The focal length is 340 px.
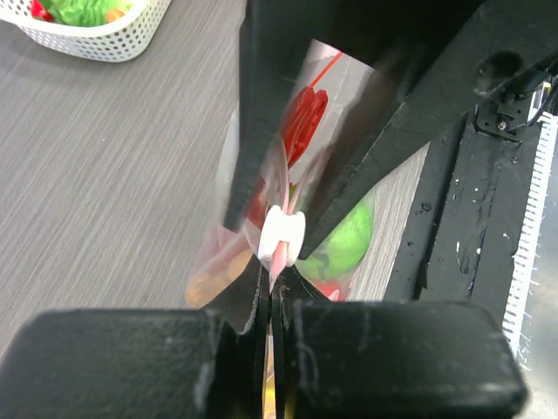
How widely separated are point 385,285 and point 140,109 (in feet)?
1.386

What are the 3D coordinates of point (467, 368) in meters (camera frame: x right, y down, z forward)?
(0.017, 0.014, 0.031)

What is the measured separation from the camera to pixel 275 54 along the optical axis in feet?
0.269

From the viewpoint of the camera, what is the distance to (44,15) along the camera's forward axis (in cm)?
51.3

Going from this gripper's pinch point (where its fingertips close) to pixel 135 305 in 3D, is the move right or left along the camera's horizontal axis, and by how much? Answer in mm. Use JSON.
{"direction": "left", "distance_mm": 173}

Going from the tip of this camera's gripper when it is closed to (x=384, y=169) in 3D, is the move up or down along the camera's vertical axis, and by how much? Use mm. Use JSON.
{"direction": "up", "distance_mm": 30}

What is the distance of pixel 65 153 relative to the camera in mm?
478

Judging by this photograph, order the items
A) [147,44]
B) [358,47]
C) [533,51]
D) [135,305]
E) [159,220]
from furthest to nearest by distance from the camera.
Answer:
[147,44] > [159,220] > [135,305] > [358,47] > [533,51]

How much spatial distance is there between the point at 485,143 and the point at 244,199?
49.8cm

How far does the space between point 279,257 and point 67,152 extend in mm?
485

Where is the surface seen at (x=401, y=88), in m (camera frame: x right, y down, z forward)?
(0.029, -0.030, 0.082)

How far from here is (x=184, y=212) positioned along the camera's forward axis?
0.455m

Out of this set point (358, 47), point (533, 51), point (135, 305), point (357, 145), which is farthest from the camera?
point (135, 305)

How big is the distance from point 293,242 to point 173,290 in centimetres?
35.3

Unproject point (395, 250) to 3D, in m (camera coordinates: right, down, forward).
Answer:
(0.151, 0.050, 0.446)

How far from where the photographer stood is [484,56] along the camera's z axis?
74mm

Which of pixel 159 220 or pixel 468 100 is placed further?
pixel 159 220

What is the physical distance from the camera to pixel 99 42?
46.4cm

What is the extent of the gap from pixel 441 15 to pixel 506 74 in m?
0.020

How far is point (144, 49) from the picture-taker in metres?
0.524

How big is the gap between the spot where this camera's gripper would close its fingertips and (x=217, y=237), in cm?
30.6

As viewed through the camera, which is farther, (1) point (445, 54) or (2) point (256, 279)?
(2) point (256, 279)

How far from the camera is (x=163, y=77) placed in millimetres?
519

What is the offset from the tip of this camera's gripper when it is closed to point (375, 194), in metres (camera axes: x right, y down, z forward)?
(0.134, -0.042, 0.317)

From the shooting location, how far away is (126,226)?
448 millimetres

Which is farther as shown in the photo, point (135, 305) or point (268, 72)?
point (135, 305)

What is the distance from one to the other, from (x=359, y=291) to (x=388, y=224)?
0.319 feet
